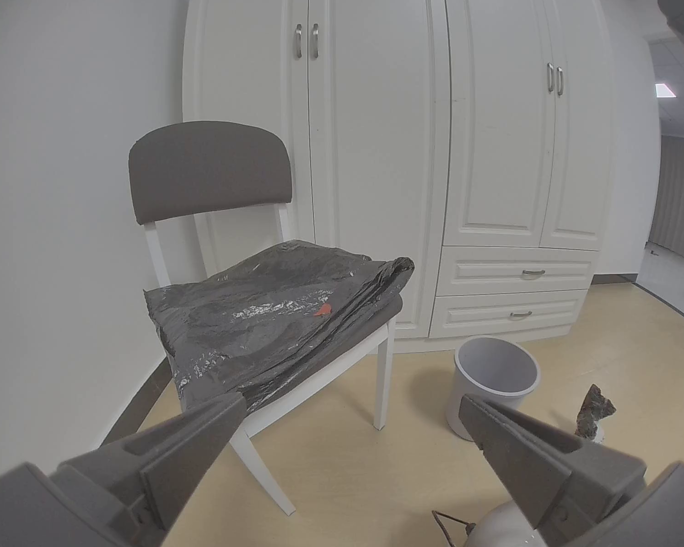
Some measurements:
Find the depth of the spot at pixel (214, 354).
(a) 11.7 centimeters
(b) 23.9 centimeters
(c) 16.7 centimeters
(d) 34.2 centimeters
b

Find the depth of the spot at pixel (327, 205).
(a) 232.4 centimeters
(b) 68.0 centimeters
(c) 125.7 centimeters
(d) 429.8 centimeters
b

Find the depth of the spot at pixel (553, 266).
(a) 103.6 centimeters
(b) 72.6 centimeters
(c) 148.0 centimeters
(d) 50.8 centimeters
b

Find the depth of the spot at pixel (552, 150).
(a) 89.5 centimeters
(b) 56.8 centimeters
b

